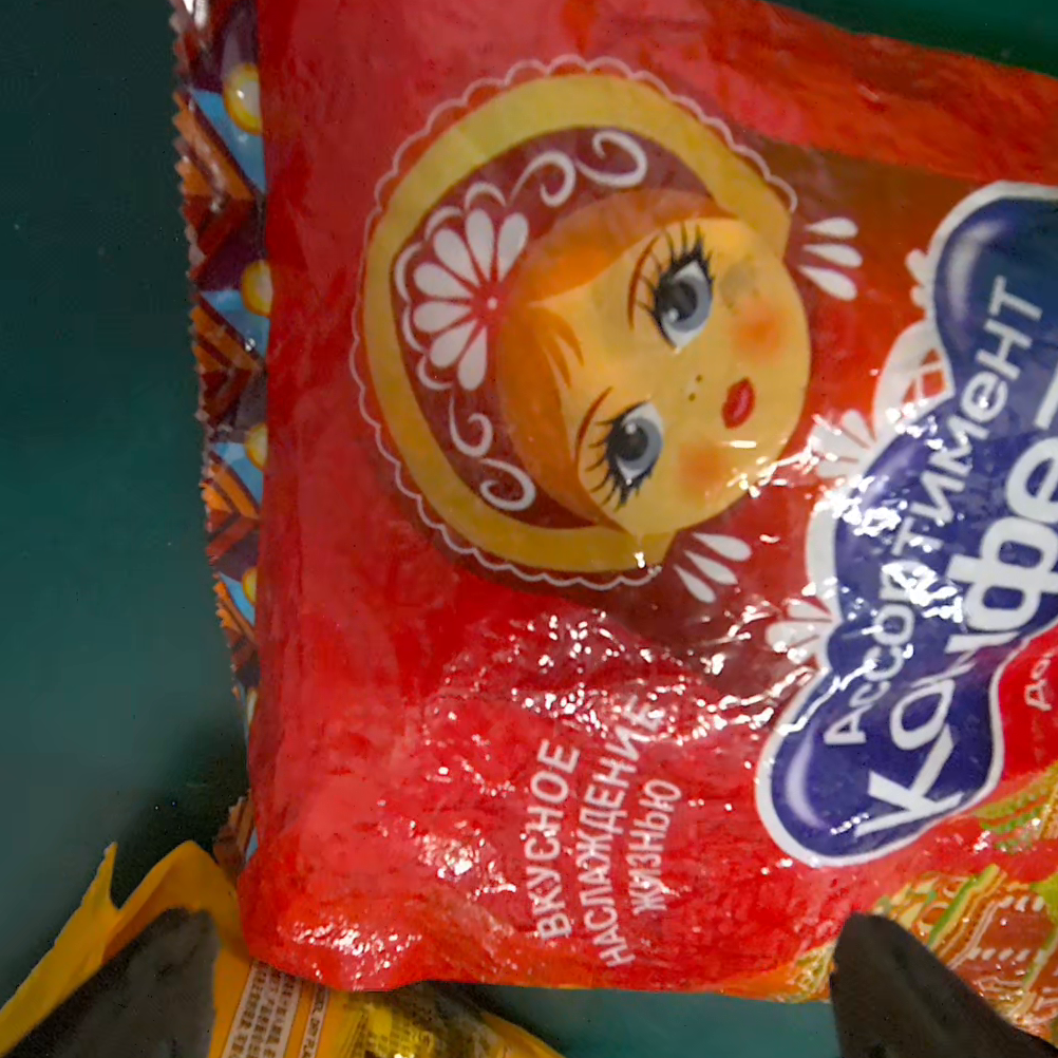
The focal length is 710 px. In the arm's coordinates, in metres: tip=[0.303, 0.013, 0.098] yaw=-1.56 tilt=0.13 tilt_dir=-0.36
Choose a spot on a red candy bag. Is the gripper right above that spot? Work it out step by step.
Red candy bag: pixel (835, 388)
Spot straight below the gripper: (519, 786)
Gap right in the image: about 0.047 m
Gap up in the image: about 0.066 m
Image right, in the arm's axes = (cos(yaw), sin(yaw)) = (cos(-1.56), sin(-1.56)) = (0.011, -1.000)
Image up, in the arm's axes = (-sin(yaw), cos(yaw)) = (1.000, 0.011)
Move = gap right * image right + gap up * image up = 0.047 * (0.011, -1.000) + 0.066 * (1.000, 0.011) = (0.067, -0.046) m
Goal = tip + move = (0.303, 0.013) + (0.067, -0.046) = (0.370, -0.033) m
Distance to move = sqrt(0.067^2 + (-0.046)^2) = 0.081 m
Lined up (within 0.02 m)? 0.081 >= 0.02, so no
